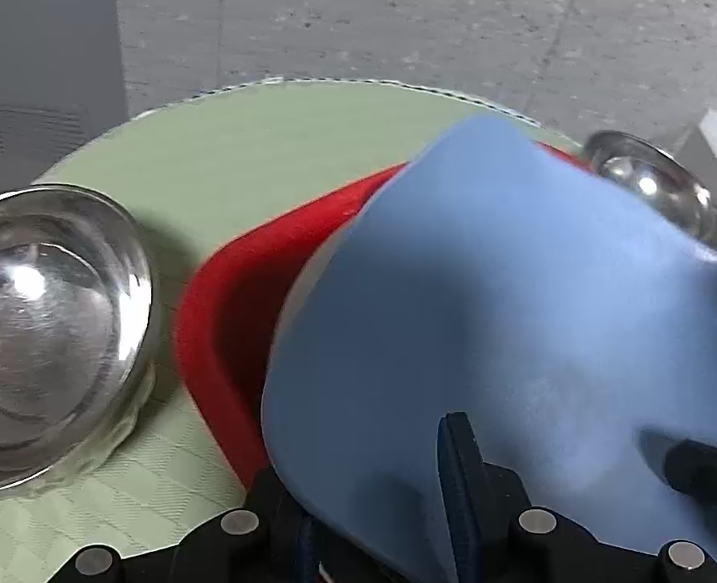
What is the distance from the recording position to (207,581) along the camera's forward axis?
0.07m

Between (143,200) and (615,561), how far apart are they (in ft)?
1.04

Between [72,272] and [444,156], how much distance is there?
0.602 feet

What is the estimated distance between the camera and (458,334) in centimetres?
17.1

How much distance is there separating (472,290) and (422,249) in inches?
0.96

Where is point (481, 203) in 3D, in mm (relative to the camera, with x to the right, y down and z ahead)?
(46, -34, 189)

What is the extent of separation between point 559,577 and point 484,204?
149 millimetres

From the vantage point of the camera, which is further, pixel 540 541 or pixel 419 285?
pixel 419 285

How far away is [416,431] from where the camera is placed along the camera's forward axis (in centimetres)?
14.1

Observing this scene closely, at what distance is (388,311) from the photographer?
159 millimetres

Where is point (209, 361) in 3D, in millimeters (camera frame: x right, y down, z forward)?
(-50, 23, 166)

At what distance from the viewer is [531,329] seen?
18.5cm

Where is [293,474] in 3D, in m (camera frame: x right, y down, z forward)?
(-0.014, 0.039, 0.104)

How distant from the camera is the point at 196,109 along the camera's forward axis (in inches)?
14.76

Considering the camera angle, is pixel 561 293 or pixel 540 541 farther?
pixel 561 293

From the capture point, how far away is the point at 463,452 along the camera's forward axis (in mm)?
107

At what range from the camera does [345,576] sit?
11.6cm

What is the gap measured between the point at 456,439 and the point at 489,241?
0.10m

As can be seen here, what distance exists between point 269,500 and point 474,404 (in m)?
0.09

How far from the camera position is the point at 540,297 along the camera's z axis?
191 millimetres

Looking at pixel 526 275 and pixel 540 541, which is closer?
pixel 540 541
